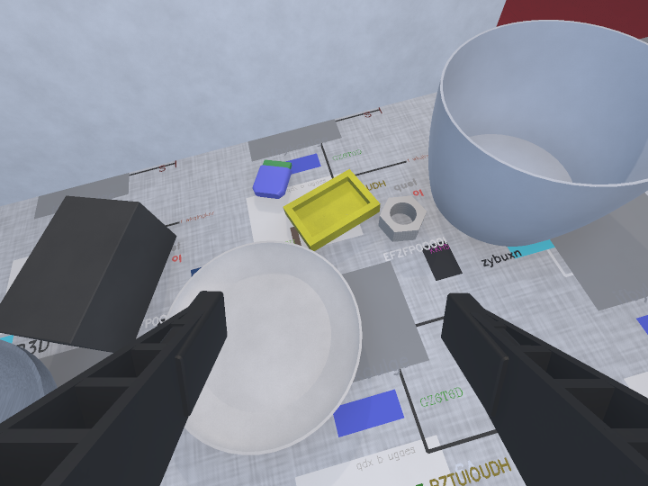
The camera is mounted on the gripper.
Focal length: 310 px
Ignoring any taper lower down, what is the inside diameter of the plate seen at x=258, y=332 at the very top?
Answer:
16.7 centimetres.
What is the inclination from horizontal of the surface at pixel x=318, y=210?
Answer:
0°.
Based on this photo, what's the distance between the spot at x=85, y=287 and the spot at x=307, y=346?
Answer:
17.9 centimetres.
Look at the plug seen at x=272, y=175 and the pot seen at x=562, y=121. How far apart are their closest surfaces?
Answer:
14.5 centimetres.
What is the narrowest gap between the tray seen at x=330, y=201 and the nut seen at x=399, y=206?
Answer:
0.5 centimetres.
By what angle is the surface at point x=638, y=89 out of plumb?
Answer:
2°.
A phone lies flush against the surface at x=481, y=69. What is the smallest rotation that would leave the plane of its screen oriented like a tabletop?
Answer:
85°.
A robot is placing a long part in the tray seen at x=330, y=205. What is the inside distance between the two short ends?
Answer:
6.8 centimetres.
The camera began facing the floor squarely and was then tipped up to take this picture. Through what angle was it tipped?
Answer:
27°.
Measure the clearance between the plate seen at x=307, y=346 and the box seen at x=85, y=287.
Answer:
3.3 centimetres.
